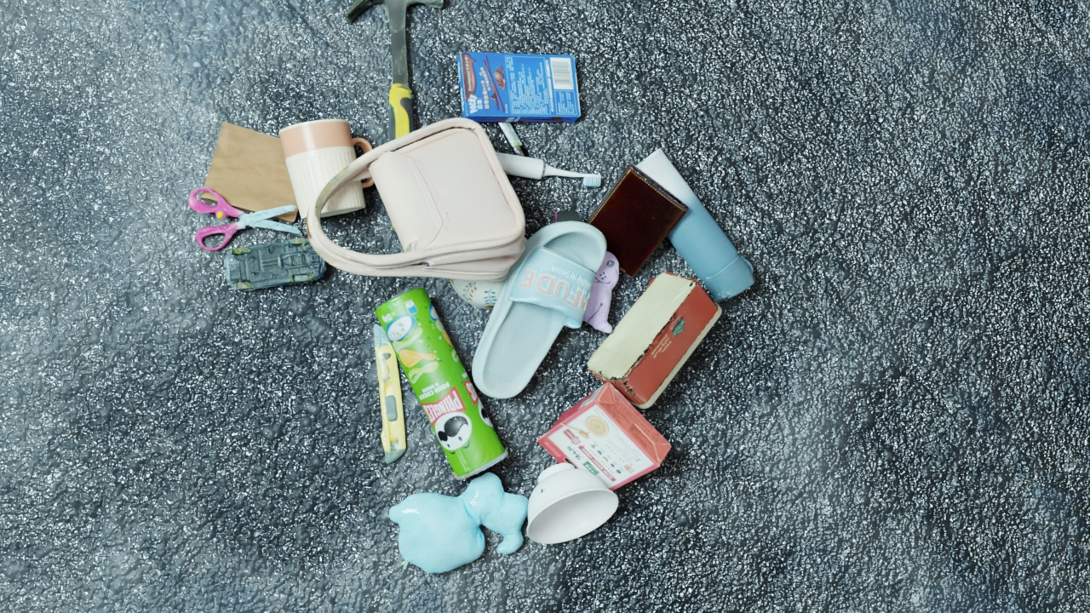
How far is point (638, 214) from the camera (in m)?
1.001
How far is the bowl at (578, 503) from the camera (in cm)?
96.6
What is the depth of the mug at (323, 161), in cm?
95.5
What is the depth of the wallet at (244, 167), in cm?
96.7
